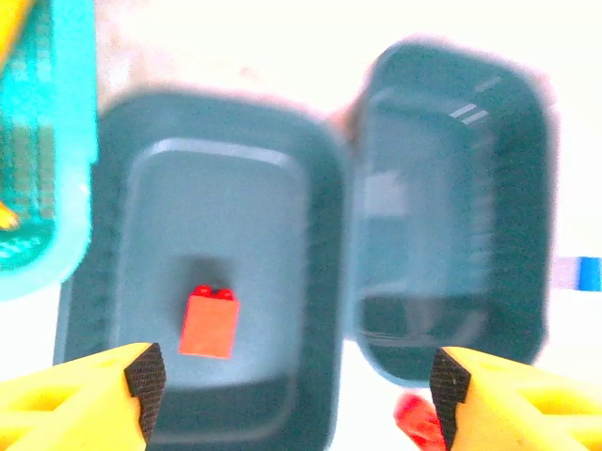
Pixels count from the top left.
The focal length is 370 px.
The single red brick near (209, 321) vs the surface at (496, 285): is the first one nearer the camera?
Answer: yes
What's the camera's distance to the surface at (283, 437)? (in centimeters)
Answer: 26.5
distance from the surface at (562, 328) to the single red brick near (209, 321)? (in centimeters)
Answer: 33.2
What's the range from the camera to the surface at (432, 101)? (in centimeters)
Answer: 32.5
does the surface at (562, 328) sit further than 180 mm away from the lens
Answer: yes
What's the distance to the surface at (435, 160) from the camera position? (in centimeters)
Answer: 32.8
